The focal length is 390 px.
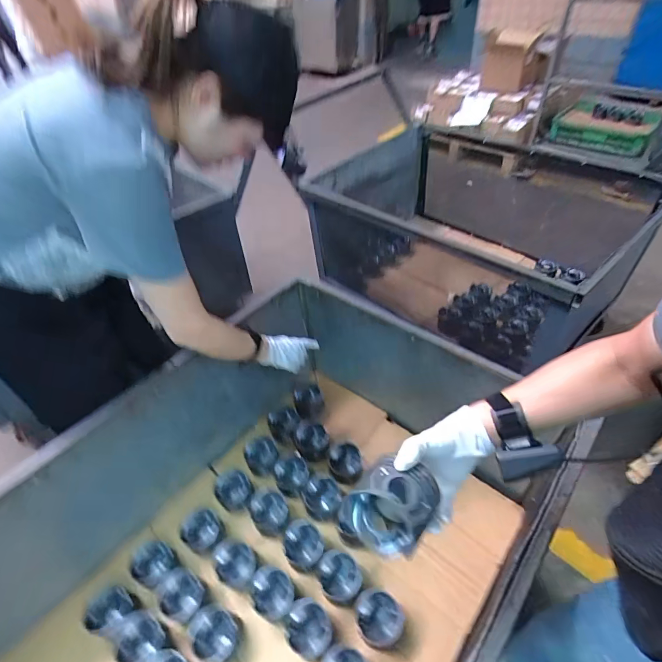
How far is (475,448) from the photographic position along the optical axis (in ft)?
1.590

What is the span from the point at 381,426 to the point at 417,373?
24.2cm

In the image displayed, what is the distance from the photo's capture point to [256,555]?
0.904 metres

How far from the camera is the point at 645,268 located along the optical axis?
2.097m

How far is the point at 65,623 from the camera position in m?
0.834

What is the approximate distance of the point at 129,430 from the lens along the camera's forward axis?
85.7 cm

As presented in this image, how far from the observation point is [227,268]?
5.474ft

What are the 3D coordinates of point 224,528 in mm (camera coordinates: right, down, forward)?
(-254, 470, 935)

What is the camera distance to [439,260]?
1.688 metres

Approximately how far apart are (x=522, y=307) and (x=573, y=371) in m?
1.108

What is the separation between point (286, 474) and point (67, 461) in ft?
1.538

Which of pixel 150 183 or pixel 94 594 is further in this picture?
pixel 94 594

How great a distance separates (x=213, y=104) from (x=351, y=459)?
0.827 meters

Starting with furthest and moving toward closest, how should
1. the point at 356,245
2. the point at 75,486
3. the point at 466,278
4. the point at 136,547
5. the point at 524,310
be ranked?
1. the point at 356,245
2. the point at 466,278
3. the point at 524,310
4. the point at 136,547
5. the point at 75,486

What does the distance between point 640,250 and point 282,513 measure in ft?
5.068

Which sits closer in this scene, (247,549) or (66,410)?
(247,549)

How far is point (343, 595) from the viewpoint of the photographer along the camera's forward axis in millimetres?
803

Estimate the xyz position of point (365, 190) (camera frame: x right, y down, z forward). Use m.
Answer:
(0.154, -0.617, 1.724)

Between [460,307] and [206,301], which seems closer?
[460,307]

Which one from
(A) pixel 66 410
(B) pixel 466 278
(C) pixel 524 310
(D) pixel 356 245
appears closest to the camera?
(A) pixel 66 410

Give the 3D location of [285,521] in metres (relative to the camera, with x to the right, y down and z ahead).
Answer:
(-0.107, 0.449, 0.924)

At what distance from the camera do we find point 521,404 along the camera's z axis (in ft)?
1.517

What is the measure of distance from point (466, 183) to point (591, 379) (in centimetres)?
240.4
